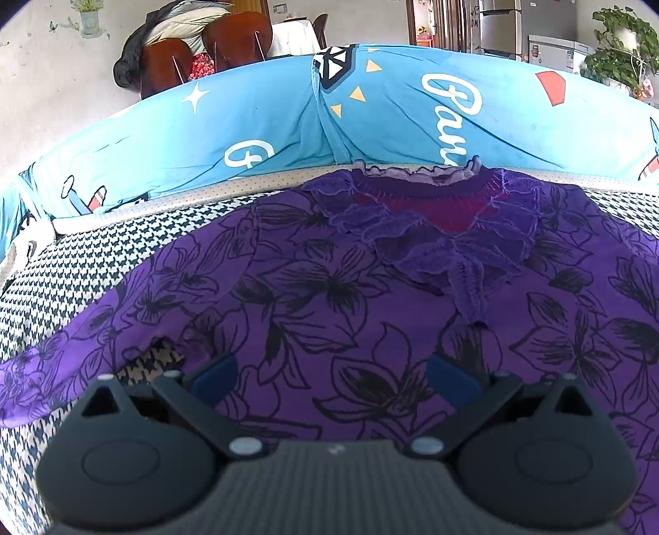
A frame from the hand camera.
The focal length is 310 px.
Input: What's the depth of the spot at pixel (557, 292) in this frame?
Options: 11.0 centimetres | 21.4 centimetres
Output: 21.4 centimetres
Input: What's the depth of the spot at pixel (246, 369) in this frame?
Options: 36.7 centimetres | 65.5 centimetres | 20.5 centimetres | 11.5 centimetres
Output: 20.5 centimetres
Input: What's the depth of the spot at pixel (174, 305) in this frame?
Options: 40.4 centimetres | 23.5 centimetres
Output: 23.5 centimetres
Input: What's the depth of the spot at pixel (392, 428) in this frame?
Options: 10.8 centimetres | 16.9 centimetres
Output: 16.9 centimetres
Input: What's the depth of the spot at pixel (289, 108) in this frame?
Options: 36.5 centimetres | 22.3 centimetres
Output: 36.5 centimetres
